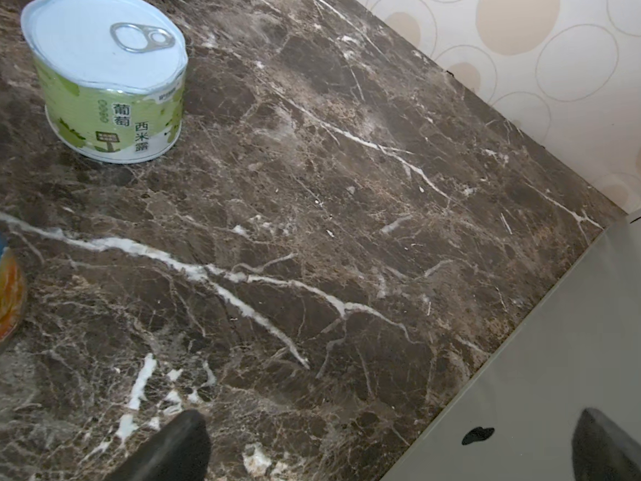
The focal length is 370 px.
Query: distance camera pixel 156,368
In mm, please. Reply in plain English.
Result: 226 mm from the camera.
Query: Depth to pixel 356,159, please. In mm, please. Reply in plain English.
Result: 346 mm.
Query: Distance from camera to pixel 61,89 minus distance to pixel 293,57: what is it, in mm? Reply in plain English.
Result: About -151 mm.
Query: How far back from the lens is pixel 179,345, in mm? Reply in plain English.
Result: Around 234 mm.
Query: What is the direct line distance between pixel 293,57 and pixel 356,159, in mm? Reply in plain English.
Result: Roughly 119 mm.
